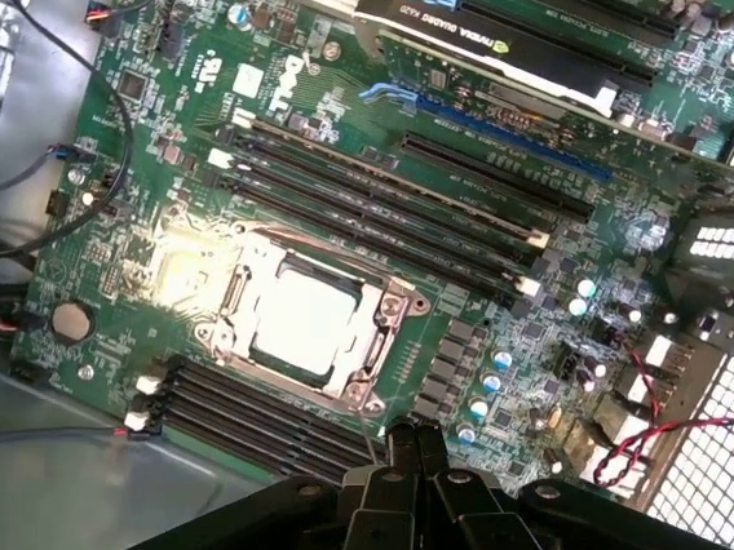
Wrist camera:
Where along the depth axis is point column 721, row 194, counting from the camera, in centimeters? approximately 17.4 centimeters
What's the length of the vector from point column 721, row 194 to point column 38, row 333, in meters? approximately 0.316 meters
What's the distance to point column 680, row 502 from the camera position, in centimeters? approximately 18.9 centimeters
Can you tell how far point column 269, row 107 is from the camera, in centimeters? approximately 23.8 centimeters
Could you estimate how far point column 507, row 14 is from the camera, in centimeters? approximately 21.3 centimeters
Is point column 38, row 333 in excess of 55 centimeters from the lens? no
